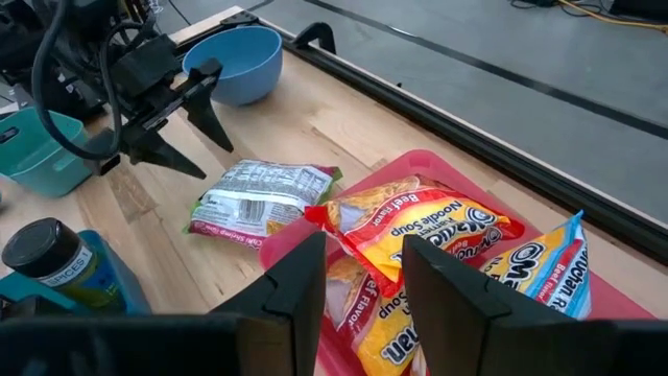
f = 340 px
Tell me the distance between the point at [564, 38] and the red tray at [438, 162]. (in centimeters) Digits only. 237.4
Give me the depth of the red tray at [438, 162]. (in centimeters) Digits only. 31.5
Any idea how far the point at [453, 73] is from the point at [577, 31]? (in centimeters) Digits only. 85.8
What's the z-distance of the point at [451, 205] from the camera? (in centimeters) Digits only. 27.1
